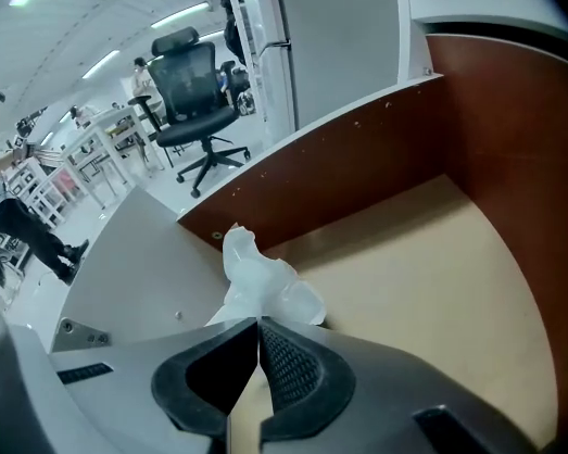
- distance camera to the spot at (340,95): 39.8 centimeters
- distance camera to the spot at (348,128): 10.4 centimeters
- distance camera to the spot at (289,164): 12.1 centimeters
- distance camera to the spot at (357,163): 12.5 centimeters
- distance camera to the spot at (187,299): 12.6 centimeters
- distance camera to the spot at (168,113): 95.0 centimeters
